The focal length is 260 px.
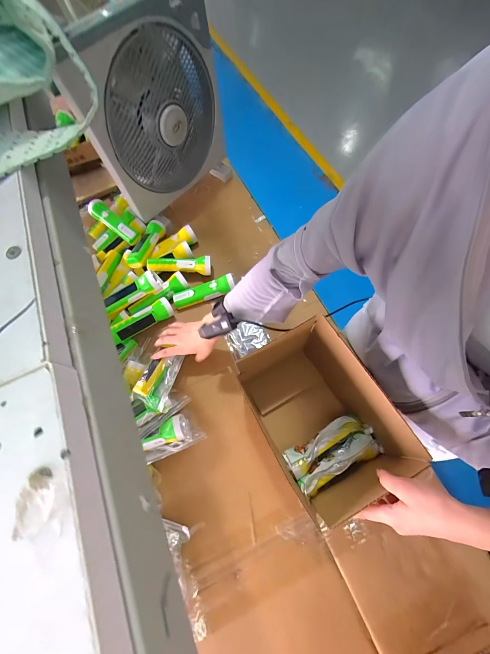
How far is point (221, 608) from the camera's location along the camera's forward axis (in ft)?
1.53

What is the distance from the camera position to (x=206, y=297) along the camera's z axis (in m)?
0.68

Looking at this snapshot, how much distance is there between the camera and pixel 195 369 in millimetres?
631

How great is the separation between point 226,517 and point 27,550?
1.680ft

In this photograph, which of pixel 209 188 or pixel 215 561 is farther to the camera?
pixel 209 188

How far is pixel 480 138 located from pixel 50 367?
265mm

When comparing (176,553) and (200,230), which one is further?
(200,230)

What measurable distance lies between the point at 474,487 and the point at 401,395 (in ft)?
1.00

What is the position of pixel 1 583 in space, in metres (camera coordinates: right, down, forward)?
(-0.079, 0.083, 0.084)

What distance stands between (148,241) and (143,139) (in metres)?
0.24

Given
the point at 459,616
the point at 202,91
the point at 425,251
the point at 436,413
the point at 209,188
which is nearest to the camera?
the point at 425,251

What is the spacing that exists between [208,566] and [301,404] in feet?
1.14

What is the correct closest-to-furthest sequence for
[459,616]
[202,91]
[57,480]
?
[57,480] < [459,616] < [202,91]

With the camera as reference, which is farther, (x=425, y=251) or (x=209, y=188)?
(x=209, y=188)

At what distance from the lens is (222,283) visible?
2.200ft

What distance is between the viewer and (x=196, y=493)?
51.2cm

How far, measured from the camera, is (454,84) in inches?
6.45

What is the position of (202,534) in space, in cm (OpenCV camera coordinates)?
(-7.9, 38.6, 48.2)

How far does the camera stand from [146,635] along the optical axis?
0.09m

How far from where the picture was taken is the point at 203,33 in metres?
0.54

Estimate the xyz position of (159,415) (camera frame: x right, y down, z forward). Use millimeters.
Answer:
(-185, 192, 559)

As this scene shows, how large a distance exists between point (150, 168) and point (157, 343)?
0.49 meters

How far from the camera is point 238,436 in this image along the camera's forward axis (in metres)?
0.59
